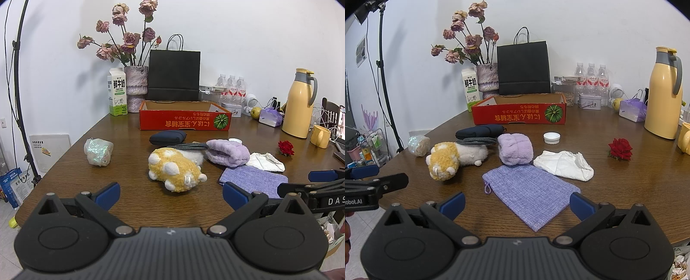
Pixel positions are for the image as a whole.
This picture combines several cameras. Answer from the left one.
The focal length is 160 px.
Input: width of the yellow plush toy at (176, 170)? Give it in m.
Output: roughly 0.056 meters
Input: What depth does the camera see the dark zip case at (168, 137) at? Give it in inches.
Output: roughly 14.2 inches
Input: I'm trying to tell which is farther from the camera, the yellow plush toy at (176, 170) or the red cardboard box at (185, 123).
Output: the red cardboard box
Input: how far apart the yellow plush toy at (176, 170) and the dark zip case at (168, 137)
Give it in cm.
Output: roughly 14.4 centimeters
